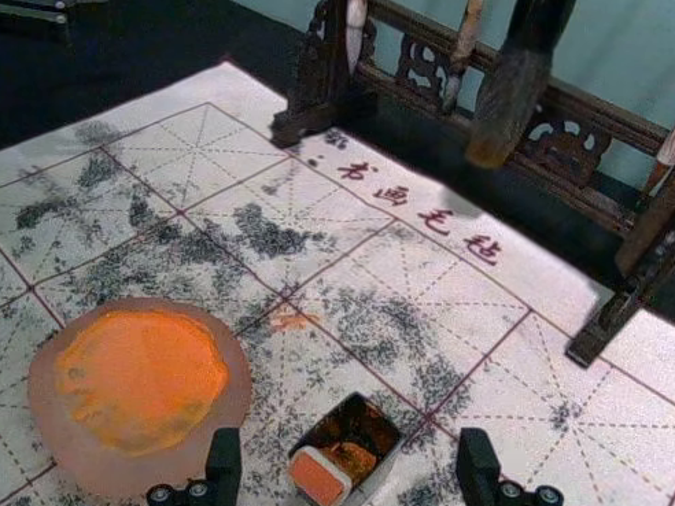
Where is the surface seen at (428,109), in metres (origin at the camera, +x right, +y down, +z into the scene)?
(0.057, -0.091, 0.345)

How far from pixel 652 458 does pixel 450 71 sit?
8.80 inches

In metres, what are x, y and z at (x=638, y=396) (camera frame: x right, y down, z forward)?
(0.152, 0.073, 0.272)

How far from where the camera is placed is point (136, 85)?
45.4 cm

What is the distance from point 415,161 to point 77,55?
1.050 ft

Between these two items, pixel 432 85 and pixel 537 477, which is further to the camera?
pixel 432 85

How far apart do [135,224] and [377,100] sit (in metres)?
0.22

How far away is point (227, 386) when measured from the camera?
24.3 cm

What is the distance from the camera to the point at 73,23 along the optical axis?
30.0 centimetres

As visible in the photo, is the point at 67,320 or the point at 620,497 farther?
the point at 67,320

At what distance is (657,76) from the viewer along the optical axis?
1.184ft

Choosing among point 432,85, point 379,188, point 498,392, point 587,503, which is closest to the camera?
point 587,503

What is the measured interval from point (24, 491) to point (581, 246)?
0.33 metres

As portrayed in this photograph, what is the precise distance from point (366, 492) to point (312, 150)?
10.35 inches

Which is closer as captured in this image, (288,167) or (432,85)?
(432,85)

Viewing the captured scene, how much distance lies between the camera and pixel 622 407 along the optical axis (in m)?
0.27

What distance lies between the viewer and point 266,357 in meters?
0.27

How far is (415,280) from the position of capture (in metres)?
0.32

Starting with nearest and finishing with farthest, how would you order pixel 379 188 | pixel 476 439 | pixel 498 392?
pixel 476 439
pixel 498 392
pixel 379 188

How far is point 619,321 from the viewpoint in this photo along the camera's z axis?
10.78 inches

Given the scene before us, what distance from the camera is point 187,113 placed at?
42.9 cm

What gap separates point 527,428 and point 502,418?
12mm

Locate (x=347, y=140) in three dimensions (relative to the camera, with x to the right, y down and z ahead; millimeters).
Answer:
(8, -86, 418)
